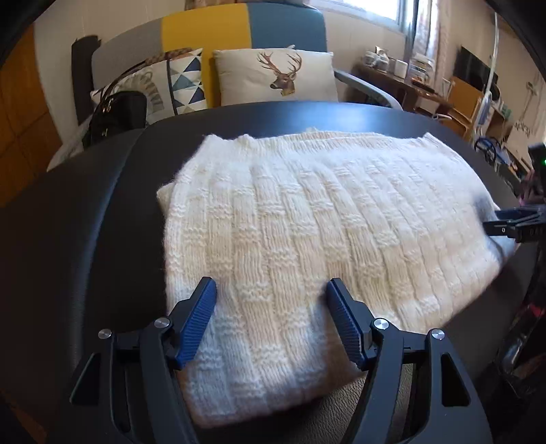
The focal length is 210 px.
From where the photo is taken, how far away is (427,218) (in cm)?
14.0

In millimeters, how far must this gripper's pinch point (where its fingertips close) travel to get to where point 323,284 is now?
34

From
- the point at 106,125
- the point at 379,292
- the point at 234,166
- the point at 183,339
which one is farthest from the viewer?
the point at 106,125

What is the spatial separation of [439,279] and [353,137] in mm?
197

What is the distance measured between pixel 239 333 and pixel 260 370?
23 mm

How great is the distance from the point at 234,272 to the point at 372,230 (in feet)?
0.312

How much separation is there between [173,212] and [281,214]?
0.077 metres

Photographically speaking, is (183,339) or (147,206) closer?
(183,339)

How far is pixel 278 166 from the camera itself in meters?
0.185

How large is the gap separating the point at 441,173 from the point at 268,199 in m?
0.217

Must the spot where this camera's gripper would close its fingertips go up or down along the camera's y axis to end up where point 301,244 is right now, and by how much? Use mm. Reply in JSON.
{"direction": "up", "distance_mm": 25}

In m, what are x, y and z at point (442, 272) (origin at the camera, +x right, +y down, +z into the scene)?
(0.127, 0.032, 0.115)

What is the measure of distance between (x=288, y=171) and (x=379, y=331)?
0.470 ft

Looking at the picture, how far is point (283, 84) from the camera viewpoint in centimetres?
67.2

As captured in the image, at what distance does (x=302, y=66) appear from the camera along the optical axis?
66.2cm

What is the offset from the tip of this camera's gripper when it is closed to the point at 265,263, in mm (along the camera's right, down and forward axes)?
(-3, -14, -8)

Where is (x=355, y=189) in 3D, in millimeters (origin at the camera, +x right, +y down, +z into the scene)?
(69, -31, 158)

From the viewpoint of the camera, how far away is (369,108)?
1.267ft

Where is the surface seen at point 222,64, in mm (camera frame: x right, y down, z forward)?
(-186, -635, 620)

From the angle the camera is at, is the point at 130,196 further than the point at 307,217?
Yes

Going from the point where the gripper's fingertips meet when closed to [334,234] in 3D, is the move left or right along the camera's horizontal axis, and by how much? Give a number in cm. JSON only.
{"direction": "right", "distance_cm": 4.2}

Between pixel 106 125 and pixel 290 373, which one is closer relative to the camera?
pixel 290 373

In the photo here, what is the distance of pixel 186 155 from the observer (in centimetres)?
26.0

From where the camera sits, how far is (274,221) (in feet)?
0.455

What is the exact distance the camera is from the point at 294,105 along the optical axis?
367 millimetres

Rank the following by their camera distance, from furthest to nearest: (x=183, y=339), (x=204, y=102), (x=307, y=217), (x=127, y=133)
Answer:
(x=204, y=102) > (x=127, y=133) > (x=307, y=217) > (x=183, y=339)

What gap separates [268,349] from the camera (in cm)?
9.7
